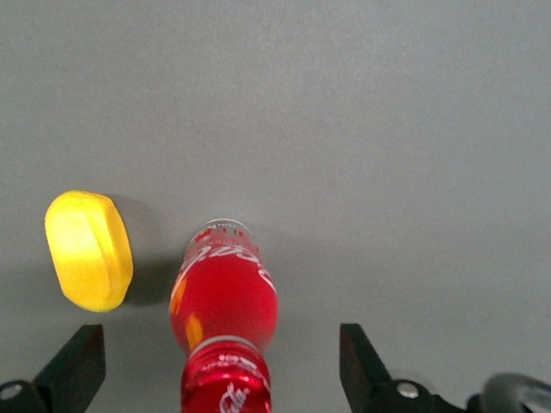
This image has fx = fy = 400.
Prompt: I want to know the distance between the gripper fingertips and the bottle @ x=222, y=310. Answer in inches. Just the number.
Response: 0.5

